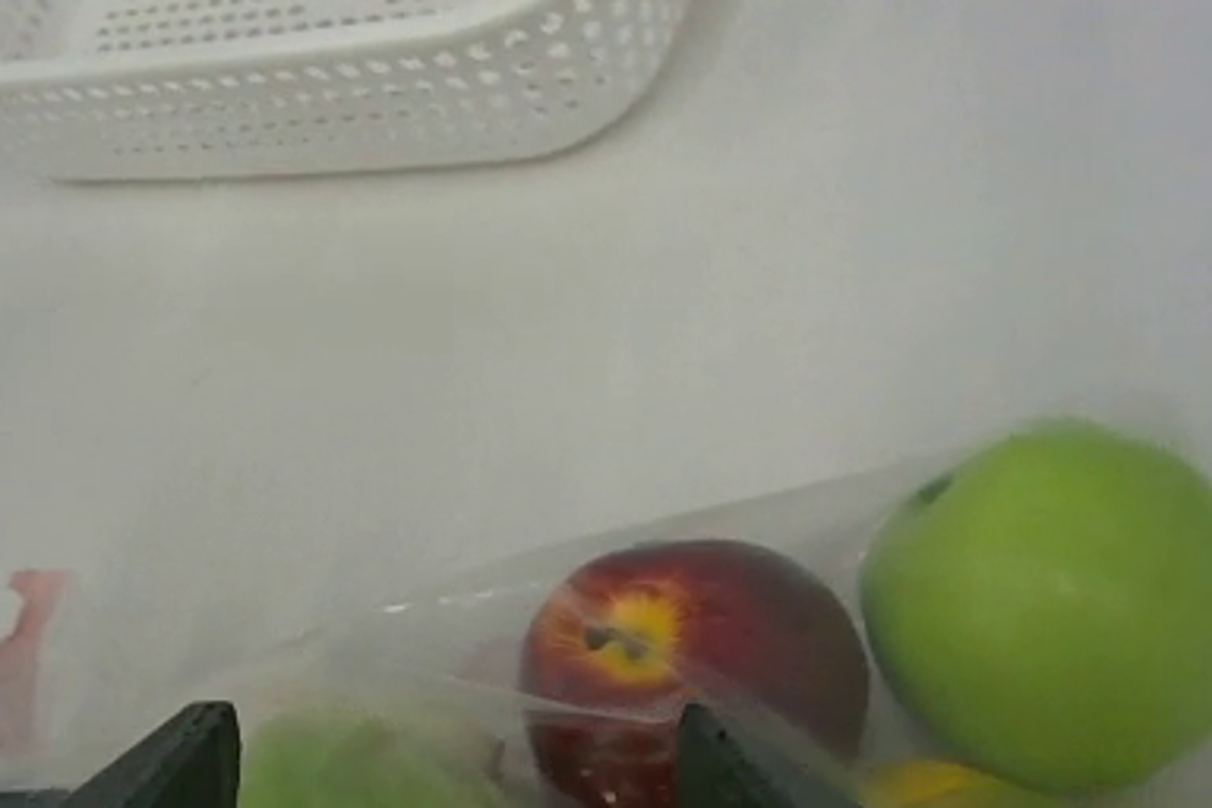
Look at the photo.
For a person standing opposite the camera and facing it, which side of the red apple at 667,623 is the green apple at 1068,594 on from their point of view, right or left?
a) right
b) left
Answer: b
If a detector's box for the green apple at 1068,594 landed squarely on the red apple at 667,623, is the box displaced to the right or left of where it belongs?
a) right
b) left
Answer: b
